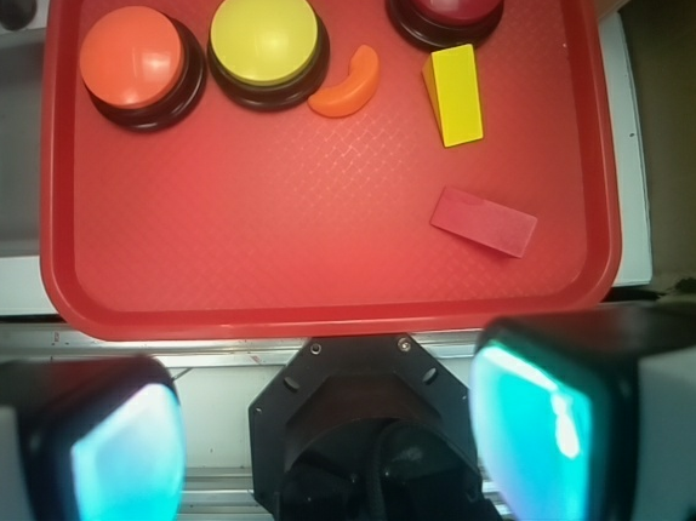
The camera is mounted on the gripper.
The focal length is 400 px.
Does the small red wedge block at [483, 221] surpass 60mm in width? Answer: nope
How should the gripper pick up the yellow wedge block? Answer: Close the fingers gently on its two long sides and lift it straight up.
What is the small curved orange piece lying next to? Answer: It is lying next to the yellow-topped button.
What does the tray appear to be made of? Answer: Textured plastic
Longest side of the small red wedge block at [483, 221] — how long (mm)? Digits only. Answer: 72
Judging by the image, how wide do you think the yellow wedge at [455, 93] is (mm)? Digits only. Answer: 36
